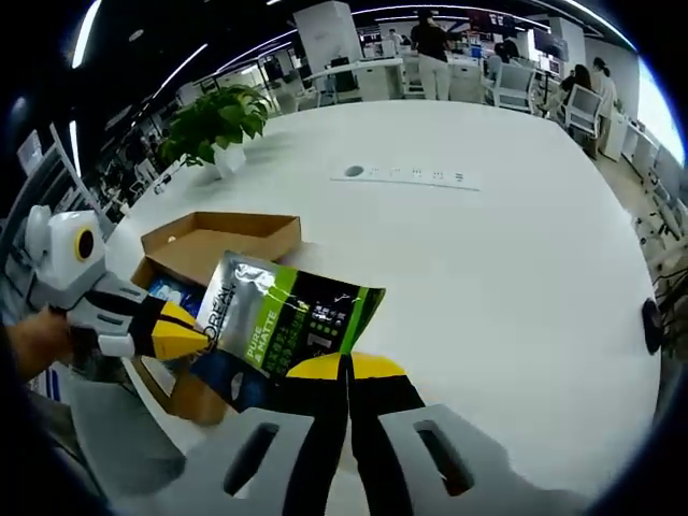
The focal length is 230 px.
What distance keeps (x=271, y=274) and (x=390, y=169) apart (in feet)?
1.14

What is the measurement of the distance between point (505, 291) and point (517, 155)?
1.243 feet

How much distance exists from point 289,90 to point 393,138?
206.28 inches

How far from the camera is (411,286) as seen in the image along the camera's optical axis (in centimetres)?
26.4

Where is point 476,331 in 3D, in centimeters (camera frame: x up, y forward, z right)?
(-8.5, 20.8, 14.4)

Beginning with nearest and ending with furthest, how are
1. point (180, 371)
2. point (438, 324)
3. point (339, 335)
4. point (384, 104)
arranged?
point (339, 335)
point (180, 371)
point (438, 324)
point (384, 104)

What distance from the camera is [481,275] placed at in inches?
9.69

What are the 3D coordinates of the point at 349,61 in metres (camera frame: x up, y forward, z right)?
(4.260, 3.672, 0.104)

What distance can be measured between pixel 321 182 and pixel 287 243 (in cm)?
20.2

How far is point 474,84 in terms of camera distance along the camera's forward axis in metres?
1.68

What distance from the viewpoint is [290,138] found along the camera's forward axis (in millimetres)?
688

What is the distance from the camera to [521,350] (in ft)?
0.58

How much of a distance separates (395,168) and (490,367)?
383mm

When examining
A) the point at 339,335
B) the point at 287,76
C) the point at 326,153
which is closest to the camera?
the point at 339,335

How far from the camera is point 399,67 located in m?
2.10

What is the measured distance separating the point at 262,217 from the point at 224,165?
0.42 meters

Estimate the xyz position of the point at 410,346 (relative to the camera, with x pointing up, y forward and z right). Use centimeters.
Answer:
(-9.8, 22.0, 6.9)

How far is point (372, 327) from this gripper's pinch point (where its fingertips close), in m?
0.12

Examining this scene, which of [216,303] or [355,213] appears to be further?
[355,213]

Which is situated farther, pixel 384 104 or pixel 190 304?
pixel 384 104

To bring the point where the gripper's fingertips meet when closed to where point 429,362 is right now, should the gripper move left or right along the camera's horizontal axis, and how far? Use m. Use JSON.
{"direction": "right", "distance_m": 0.076}

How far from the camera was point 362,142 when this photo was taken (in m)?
0.53

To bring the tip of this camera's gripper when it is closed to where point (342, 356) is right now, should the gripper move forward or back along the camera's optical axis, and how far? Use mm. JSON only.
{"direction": "back", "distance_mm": 26}

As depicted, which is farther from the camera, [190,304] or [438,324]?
[190,304]

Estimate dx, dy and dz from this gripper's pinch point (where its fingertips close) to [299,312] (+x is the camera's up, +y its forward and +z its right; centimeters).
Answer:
(1.6, 2.0, -4.2)

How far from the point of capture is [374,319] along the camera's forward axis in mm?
249

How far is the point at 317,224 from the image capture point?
0.37 metres
